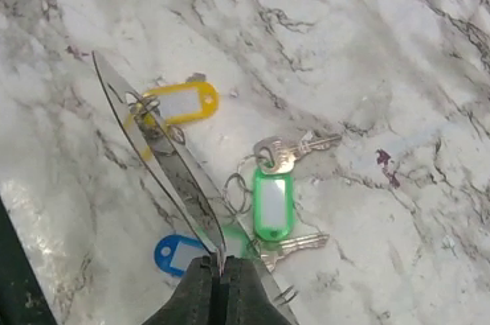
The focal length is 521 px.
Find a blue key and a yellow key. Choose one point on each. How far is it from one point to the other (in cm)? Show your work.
Blue key: at (176, 254), depth ~ 29.2 cm
Yellow key: at (181, 100), depth ~ 31.5 cm
Difference in the image plane ~ 9.1 cm
Depth difference = 31.5 - 29.2 = 2.3 cm
Distance = sqrt(difference in the image plane**2 + depth difference**2) = sqrt(9.1**2 + 2.3**2) = 9.4 cm
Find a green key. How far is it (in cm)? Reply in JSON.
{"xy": [273, 204], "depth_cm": 30.0}
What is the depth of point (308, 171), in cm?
30.6
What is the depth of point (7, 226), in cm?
29.7
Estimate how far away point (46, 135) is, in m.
0.308
